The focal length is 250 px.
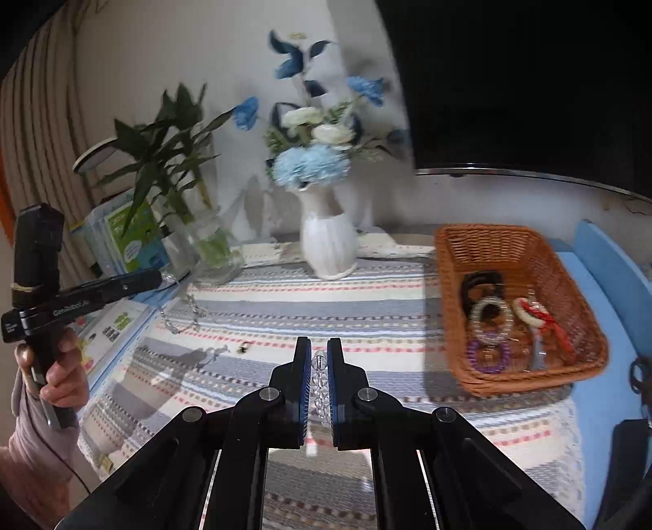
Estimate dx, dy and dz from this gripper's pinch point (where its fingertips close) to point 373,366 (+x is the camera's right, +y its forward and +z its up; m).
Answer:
(0.058, 0.144, -0.064)

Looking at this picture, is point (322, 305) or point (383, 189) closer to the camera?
point (322, 305)

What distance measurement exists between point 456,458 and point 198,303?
1.700 ft

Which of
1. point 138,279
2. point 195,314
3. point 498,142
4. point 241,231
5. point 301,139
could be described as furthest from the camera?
point 241,231

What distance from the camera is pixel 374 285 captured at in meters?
0.396

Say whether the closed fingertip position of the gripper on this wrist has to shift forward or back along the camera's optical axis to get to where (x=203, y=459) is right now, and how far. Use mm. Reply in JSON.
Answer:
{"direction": "back", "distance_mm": 75}

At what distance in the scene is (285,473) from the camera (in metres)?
0.185

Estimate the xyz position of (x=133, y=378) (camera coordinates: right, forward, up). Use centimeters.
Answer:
(-33.0, 32.3, -17.6)

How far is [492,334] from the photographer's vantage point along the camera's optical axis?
0.223 metres

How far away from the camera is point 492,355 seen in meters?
0.208

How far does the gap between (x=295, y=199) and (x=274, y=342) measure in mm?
310

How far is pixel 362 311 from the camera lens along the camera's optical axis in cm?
35.4

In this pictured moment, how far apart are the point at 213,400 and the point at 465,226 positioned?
0.451 meters

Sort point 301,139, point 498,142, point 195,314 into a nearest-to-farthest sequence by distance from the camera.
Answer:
point 498,142, point 301,139, point 195,314

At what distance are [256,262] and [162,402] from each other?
0.358 m

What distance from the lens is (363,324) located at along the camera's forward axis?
0.331 m

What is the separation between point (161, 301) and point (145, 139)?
383 mm

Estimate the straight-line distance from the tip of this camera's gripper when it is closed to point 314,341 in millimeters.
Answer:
205

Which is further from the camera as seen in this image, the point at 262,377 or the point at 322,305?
the point at 322,305

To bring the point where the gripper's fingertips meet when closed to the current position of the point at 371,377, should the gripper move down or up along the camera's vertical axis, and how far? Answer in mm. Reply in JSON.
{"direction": "down", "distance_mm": 73}

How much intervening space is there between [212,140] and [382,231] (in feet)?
1.415

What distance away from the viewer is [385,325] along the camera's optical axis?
32.0 cm

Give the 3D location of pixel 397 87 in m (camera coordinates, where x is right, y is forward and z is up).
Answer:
(0.130, 0.321, 0.324)

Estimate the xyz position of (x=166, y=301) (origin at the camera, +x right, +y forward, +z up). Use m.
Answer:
(-0.373, 0.524, -0.055)

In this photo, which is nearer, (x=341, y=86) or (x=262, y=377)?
(x=262, y=377)

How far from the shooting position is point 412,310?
0.329 m

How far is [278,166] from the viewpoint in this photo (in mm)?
333
